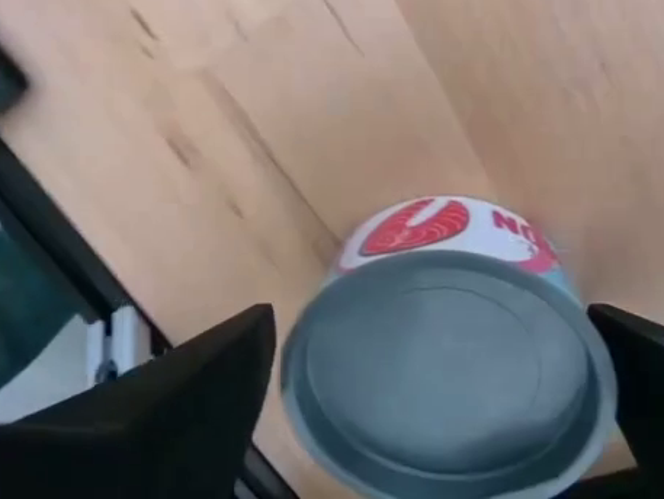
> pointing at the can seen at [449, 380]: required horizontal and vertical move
0.001 m right; 0.005 m down
